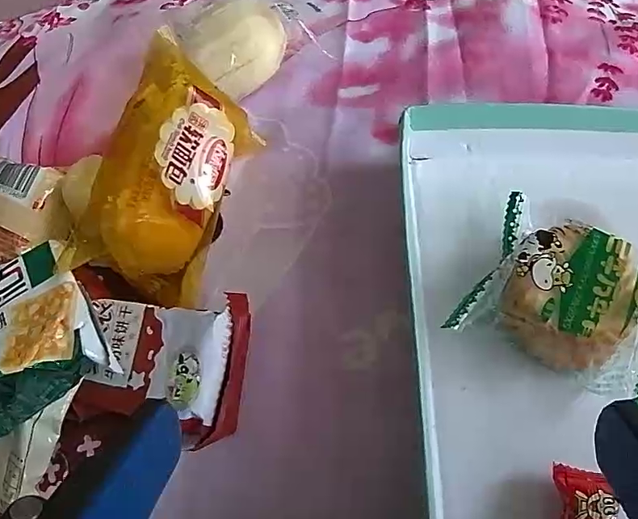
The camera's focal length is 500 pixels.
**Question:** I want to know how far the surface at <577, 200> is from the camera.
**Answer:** ~189 mm

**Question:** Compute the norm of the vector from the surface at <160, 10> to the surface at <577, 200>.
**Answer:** ~285 mm

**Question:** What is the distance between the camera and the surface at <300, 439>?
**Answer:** ~162 mm

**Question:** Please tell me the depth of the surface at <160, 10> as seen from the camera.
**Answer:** ~298 mm

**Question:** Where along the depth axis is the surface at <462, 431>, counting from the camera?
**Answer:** ~153 mm

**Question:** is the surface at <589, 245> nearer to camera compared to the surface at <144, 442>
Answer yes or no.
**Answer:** No

